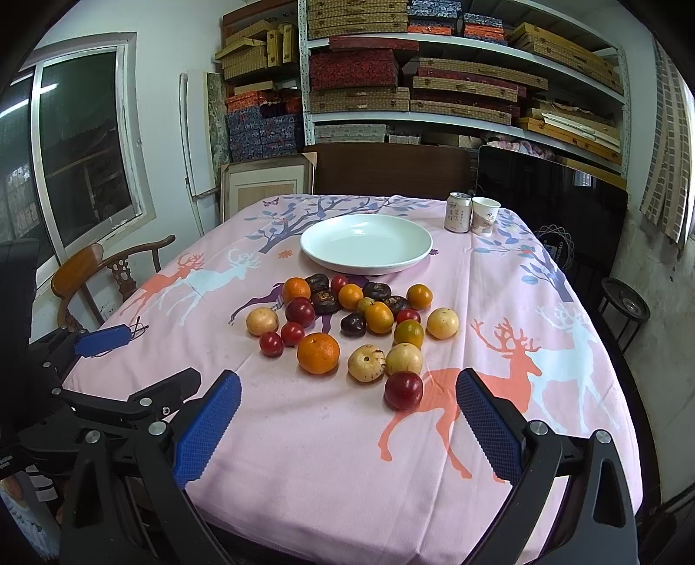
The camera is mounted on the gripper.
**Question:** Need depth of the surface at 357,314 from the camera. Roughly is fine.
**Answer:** 0.36 m

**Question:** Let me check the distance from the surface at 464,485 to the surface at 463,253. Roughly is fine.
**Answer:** 0.44 m

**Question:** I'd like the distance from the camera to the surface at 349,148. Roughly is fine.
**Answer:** 1.28 m

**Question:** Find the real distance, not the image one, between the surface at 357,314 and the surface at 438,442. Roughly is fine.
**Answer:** 0.19 m

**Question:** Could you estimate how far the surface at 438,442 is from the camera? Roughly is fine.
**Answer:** 0.22 m

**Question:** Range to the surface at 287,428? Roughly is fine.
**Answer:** 0.24 m

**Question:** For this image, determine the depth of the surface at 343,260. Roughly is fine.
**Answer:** 0.50 m

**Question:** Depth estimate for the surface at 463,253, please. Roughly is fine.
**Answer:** 0.51 m

